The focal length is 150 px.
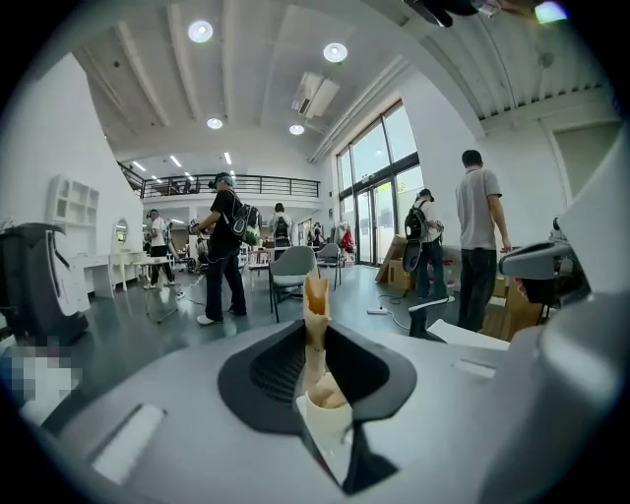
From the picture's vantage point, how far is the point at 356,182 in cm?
470.8

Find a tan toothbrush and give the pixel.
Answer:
(315,318)

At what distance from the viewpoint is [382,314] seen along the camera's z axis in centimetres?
149.1

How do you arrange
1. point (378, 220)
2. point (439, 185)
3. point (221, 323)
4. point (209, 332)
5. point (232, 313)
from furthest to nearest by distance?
1. point (378, 220)
2. point (439, 185)
3. point (232, 313)
4. point (221, 323)
5. point (209, 332)

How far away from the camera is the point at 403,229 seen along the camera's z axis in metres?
3.258

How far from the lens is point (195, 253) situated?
4288 mm

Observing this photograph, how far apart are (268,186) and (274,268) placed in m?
5.494

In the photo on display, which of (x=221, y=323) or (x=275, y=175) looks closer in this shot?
(x=221, y=323)

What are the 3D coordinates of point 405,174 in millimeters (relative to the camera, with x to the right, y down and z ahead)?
(2225, -1750, 3058)

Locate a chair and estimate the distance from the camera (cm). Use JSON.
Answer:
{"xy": [292, 271], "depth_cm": 132.9}

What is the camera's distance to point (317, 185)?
6616 millimetres

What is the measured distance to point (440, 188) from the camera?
2.069m

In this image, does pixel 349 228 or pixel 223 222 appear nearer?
pixel 223 222

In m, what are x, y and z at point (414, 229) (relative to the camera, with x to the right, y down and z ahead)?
(1.365, -0.228, 1.762)

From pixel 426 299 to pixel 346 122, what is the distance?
535.3cm

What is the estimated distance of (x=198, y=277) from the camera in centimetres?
339.5

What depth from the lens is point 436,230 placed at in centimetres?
157.4

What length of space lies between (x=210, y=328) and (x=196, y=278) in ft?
9.332

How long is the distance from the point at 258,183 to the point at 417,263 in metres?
6.148
